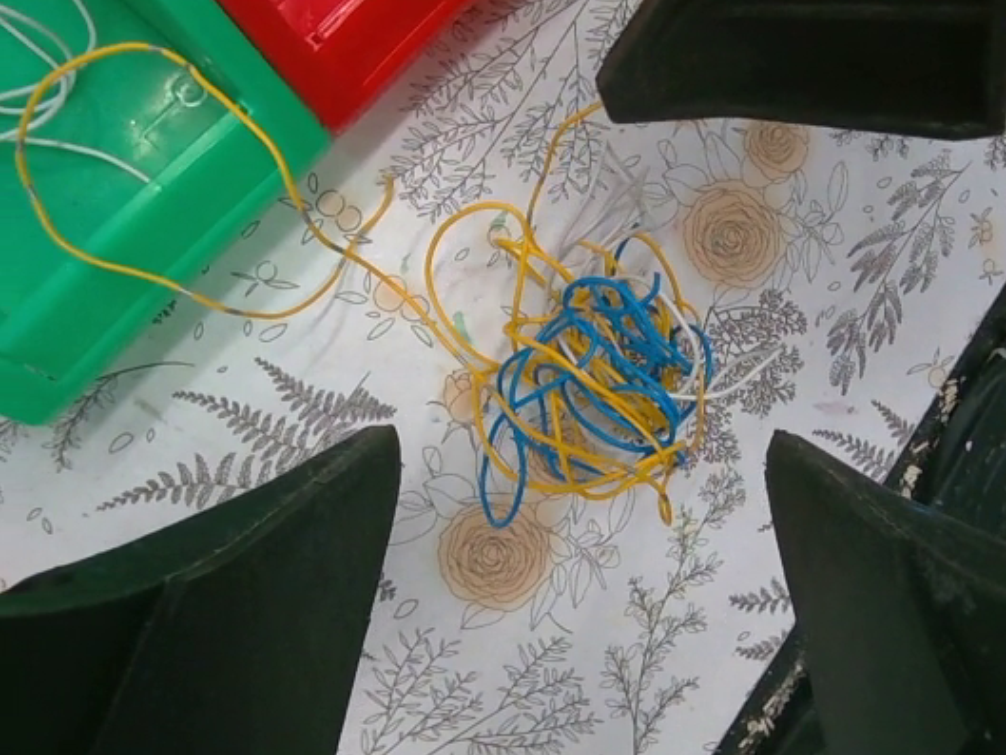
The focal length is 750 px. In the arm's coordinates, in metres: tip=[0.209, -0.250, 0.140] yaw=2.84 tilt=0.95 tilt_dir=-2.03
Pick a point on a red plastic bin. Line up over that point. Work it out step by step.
Red plastic bin: pixel (335, 38)
Where the gripper would land: (515, 427)
Gap right in the image ≈ -0.058 m
Gap up in the image ≈ 0.114 m
Image right, in the arm's axes = (cos(yaw), sin(yaw)) = (cos(2.84), sin(2.84)) = (-0.955, 0.297)
Image up, in the arm's axes = (-sin(yaw), cos(yaw)) = (-0.297, -0.955)
Move = gap right · image right + gap up · image up = -0.058 · (-0.955, 0.297) + 0.114 · (-0.297, -0.955) = (0.022, -0.126) m
New position = tip + move = (0.209, -0.250) + (0.022, -0.126) = (0.231, -0.376) m
Distance to move = √(0.022² + (-0.126)²) = 0.128 m
Lined up to begin with (within 0.02 m)? 0.128 ≥ 0.02, so no
